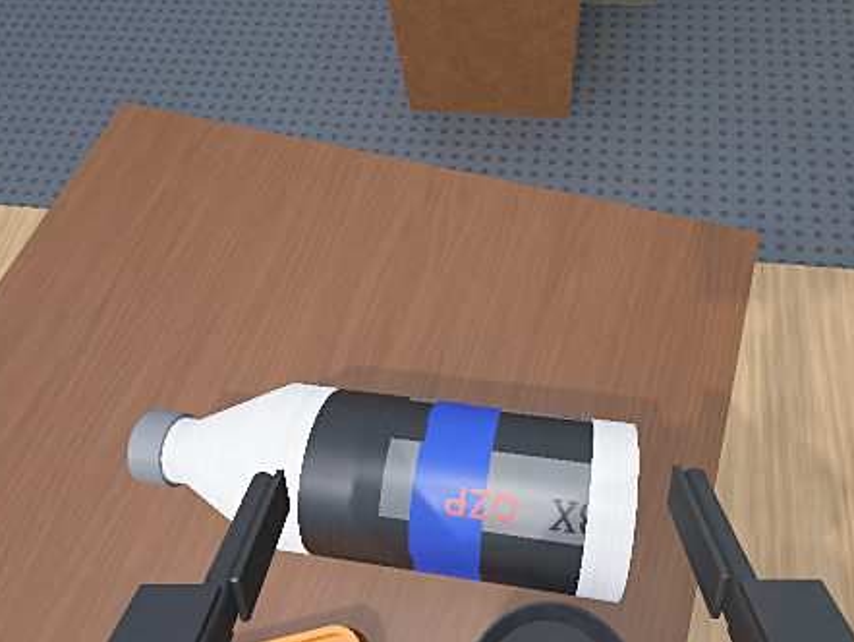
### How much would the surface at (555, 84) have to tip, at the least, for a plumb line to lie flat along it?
About 0°.

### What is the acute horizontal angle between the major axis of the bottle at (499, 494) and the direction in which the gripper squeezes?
About 9°.

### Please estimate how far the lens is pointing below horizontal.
About 61°.

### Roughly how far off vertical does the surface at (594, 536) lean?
About 60°.

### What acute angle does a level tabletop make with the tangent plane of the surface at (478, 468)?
About 0°.

